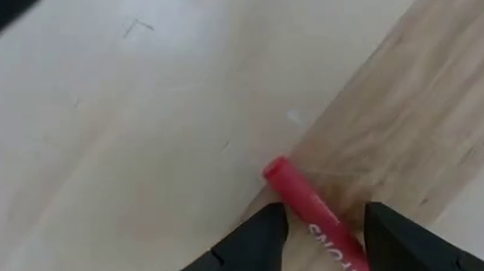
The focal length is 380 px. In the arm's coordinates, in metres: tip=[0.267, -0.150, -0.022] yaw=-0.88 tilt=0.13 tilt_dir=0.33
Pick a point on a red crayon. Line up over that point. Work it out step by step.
Red crayon: pixel (315, 226)
Going straight down, the gripper lands at: (324, 222)
Gap right in the image: about -0.004 m
Gap up in the image: about 0.005 m
Image right, in the arm's axes = (cos(yaw), sin(yaw)) = (cos(-0.88), sin(-0.88)) = (0.637, -0.771)
Image up, in the arm's axes = (-sin(yaw), cos(yaw)) = (0.771, 0.637)
Move = gap right * image right + gap up * image up = -0.004 * (0.637, -0.771) + 0.005 * (0.771, 0.637) = (0.001, 0.006) m
Goal = tip + move = (0.267, -0.150) + (0.001, 0.006) = (0.268, -0.144) m
Distance to move = sqrt(0.001^2 + 0.006^2) = 0.006 m
Lined up before the move (within 0.02 m)? 0.006 < 0.02, so yes
